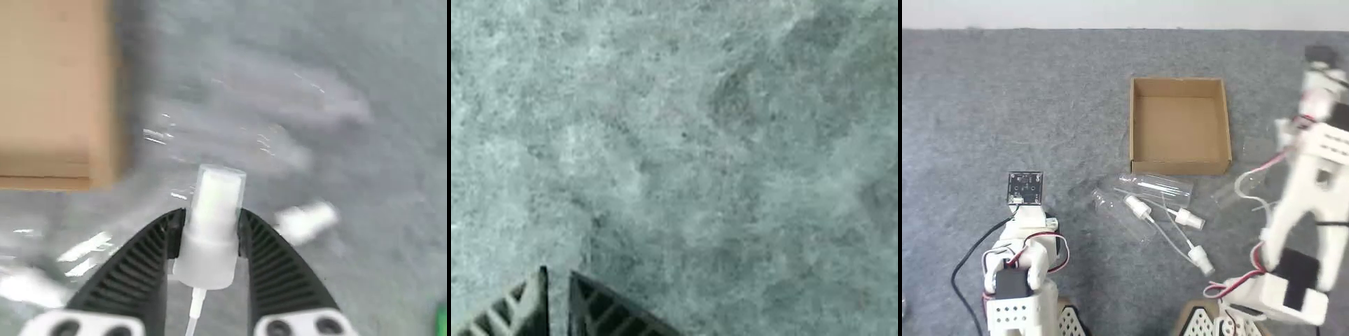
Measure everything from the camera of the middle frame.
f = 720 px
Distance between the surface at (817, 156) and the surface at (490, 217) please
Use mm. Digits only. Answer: 69
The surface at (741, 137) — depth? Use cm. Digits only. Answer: 15.1
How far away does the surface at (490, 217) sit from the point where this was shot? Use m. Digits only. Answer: 0.145
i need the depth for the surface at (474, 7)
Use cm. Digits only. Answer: 15.7
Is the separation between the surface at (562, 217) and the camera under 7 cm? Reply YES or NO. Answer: NO
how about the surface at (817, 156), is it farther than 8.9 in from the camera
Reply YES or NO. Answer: NO
